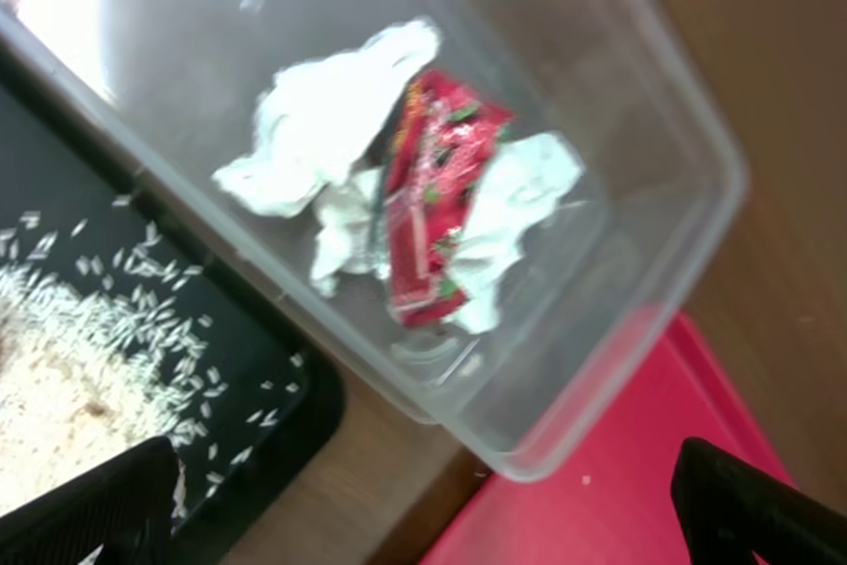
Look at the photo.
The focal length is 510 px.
[INFO] vertical error from the tool axis to the red wrapper @ x=441, y=149, wrist view: Up 2.2cm
[INFO] TCP lateral offset to the black tray @ x=47, y=170: Left 16.3cm
[INFO] fingertips to the red wrapper @ x=441, y=149 along approach axis: 18.2cm
[INFO] end effector advance needed to reach the black tray @ x=47, y=170: 14.3cm
